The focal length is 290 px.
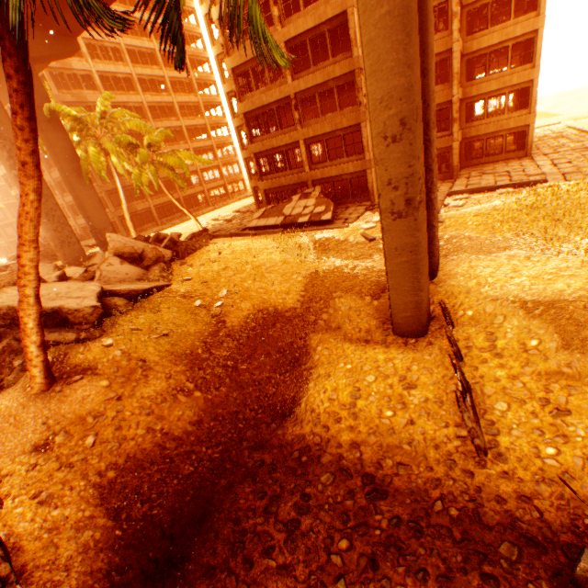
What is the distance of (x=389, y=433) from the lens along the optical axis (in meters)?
7.49

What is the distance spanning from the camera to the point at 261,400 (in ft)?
30.7

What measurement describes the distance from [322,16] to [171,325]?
2085 centimetres

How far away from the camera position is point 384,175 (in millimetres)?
8227

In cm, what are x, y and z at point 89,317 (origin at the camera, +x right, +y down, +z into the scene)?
(-639, 73, 919)

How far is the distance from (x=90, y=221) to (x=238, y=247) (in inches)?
556

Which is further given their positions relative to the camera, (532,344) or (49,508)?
(532,344)

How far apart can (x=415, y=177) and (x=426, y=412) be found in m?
6.34

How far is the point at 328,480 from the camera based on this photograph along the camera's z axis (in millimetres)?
6633

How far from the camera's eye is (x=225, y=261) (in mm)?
15031

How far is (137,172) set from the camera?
67.7 feet

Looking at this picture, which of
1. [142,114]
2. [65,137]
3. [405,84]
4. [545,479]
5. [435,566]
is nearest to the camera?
[435,566]

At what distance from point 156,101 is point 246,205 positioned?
17.9m

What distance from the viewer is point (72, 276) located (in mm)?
13602

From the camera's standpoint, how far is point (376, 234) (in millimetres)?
16672

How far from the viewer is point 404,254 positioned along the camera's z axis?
355 inches

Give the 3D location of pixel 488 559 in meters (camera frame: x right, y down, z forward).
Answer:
(3.19, 4.36, 4.82)

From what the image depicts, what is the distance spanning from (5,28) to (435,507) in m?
9.84

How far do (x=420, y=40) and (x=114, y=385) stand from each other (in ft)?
43.7

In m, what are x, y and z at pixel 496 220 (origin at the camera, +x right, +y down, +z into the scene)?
(9.98, -3.64, 14.48)

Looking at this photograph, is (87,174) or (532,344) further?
(87,174)

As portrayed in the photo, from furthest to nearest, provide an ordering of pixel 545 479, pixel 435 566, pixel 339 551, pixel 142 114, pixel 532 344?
1. pixel 142 114
2. pixel 532 344
3. pixel 545 479
4. pixel 339 551
5. pixel 435 566

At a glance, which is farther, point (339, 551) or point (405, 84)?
point (405, 84)
